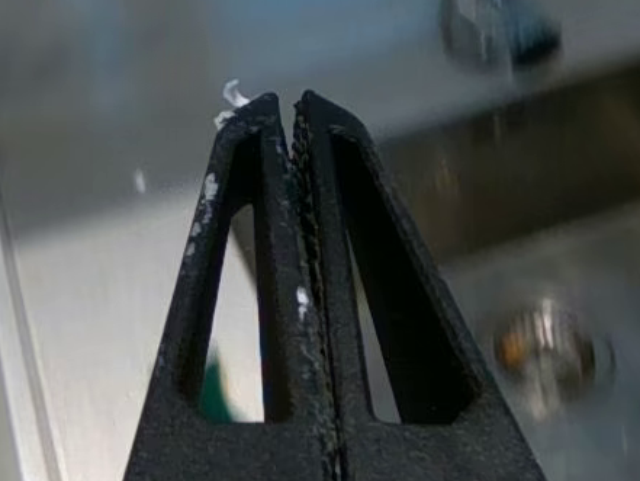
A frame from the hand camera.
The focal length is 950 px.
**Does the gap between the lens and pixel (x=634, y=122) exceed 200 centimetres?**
No.

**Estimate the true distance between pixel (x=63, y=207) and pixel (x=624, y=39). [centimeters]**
47.4 centimetres.

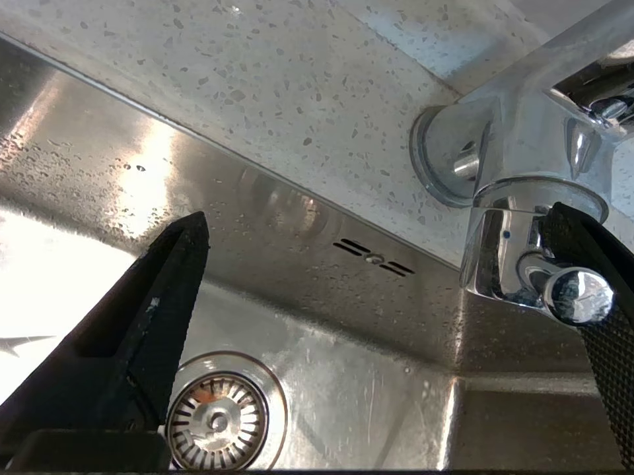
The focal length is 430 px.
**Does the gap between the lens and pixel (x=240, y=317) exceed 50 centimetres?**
No.

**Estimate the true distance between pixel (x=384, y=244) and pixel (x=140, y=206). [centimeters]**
14.5 centimetres.

